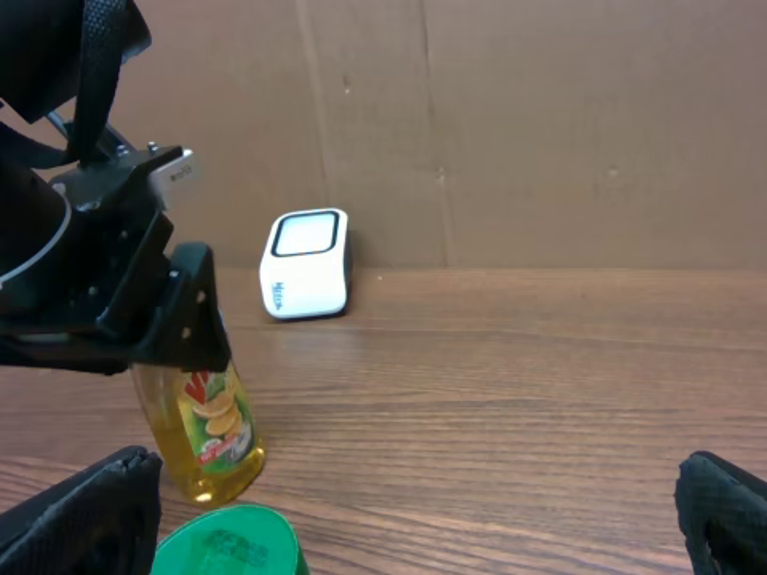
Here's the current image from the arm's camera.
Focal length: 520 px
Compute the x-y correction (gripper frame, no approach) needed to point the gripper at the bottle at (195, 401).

left by 5.6 in, down by 4.7 in

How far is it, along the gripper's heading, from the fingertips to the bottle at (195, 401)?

~7.0 in

